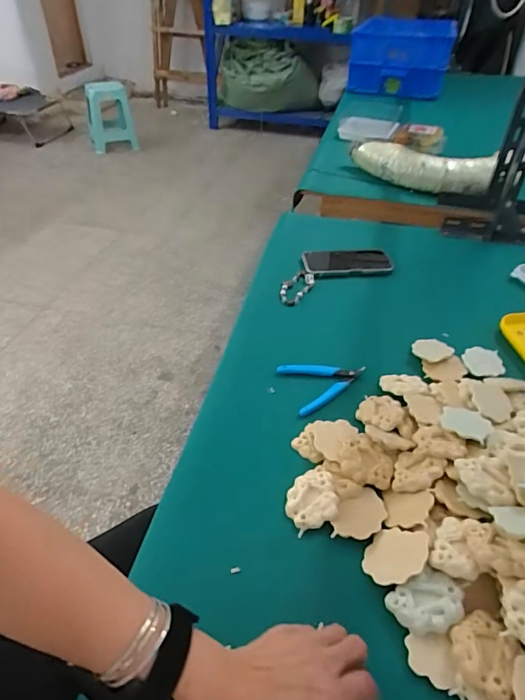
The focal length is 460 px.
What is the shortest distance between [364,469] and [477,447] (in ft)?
0.425

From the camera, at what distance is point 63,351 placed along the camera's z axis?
1.789 m

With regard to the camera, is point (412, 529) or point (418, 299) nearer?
point (412, 529)

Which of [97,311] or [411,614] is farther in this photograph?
[97,311]

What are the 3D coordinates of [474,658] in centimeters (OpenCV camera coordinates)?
(17.4, 25.3, 37.5)

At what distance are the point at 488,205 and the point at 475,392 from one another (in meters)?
0.686

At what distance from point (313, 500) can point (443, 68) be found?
6.425 feet

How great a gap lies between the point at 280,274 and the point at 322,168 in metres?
0.605

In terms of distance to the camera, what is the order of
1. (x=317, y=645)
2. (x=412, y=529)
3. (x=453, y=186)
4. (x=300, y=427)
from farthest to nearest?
(x=453, y=186) → (x=300, y=427) → (x=412, y=529) → (x=317, y=645)

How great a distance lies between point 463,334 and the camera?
2.429 feet

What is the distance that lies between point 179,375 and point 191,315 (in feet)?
1.159

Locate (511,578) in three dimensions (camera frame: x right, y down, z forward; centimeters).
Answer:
(21.3, 19.6, 39.1)

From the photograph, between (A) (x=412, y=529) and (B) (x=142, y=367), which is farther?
(B) (x=142, y=367)

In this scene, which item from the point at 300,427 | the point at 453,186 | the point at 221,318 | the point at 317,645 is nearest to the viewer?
the point at 317,645

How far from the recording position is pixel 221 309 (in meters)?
1.969

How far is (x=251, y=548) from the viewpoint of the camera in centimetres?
47.0

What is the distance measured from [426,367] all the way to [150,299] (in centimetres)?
159.8

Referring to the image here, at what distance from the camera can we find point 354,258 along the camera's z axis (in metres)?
0.887

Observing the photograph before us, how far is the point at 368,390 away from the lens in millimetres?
639

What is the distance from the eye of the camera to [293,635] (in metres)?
0.354

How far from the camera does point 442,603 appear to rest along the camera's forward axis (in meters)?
0.409

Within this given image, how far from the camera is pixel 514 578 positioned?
391 mm

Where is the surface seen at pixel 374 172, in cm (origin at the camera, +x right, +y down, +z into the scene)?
(29.6, -46.9, 121.1)
